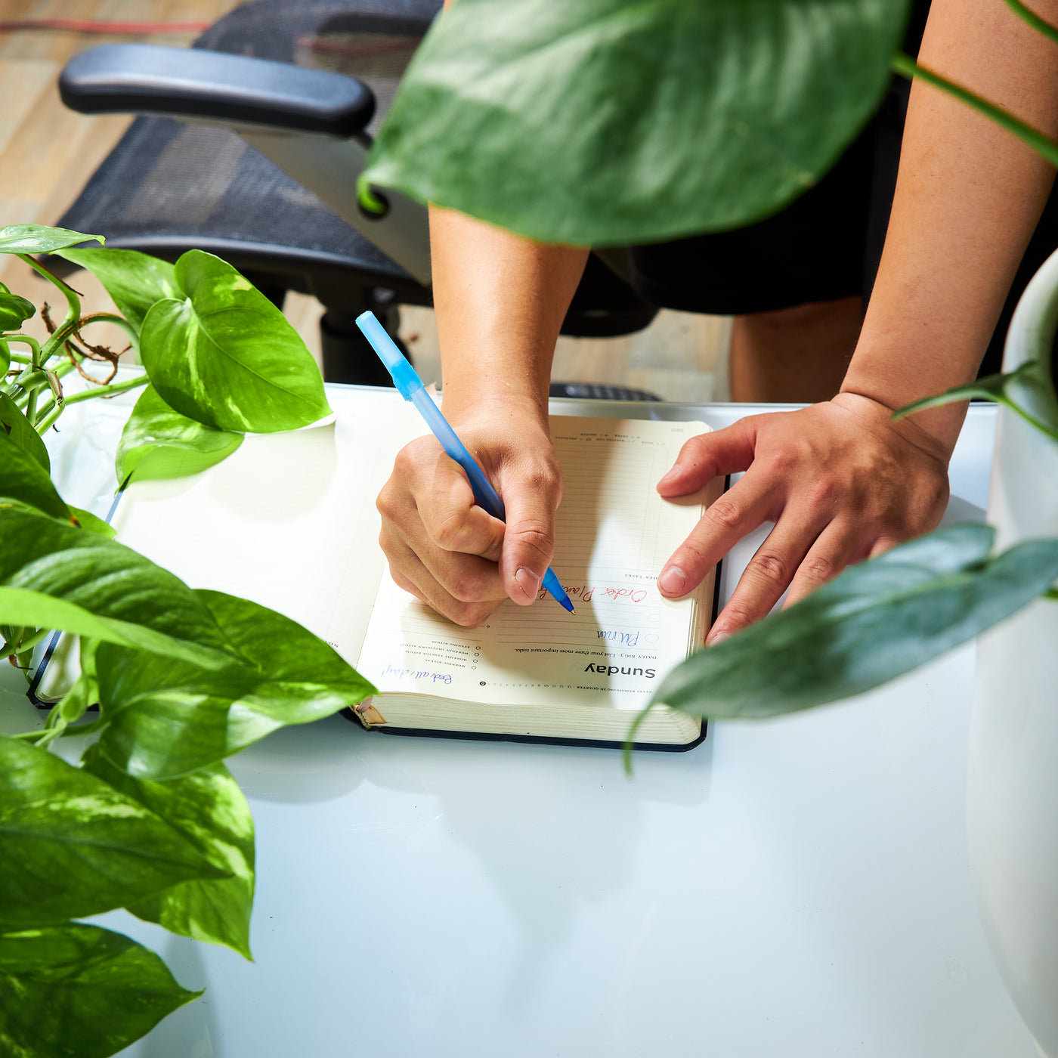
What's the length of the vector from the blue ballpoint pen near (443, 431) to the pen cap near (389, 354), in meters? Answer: 0.043 meters
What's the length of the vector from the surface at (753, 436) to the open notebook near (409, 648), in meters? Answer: 0.189 meters
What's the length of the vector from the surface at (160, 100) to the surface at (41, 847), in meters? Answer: 0.557 meters
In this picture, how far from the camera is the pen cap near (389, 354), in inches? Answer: 25.6 inches
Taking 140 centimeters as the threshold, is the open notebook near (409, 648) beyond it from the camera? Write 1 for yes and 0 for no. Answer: 0
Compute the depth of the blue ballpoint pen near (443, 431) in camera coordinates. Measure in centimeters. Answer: 63.7 centimeters
